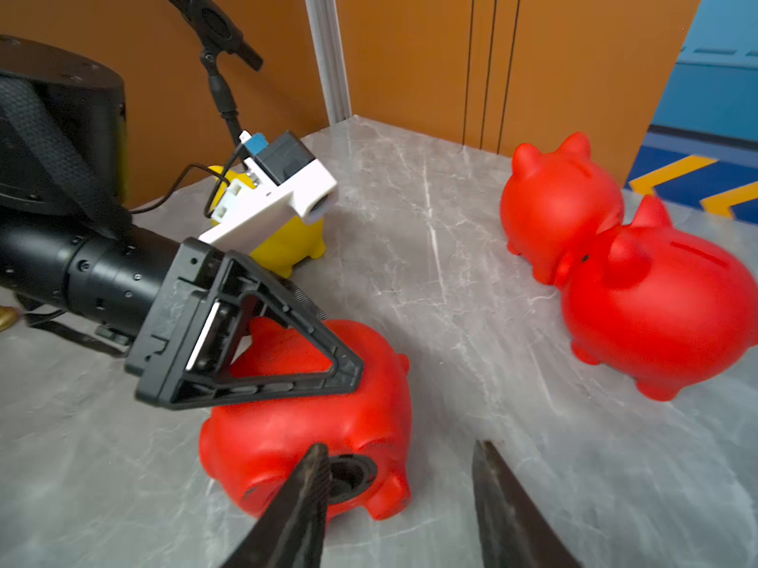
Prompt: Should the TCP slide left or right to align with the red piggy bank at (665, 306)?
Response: The red piggy bank at (665, 306) lies to the gripper's right.

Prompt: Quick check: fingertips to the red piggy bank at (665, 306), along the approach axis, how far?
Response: The approach-axis offset between the TCP and the red piggy bank at (665, 306) is 106 millimeters.

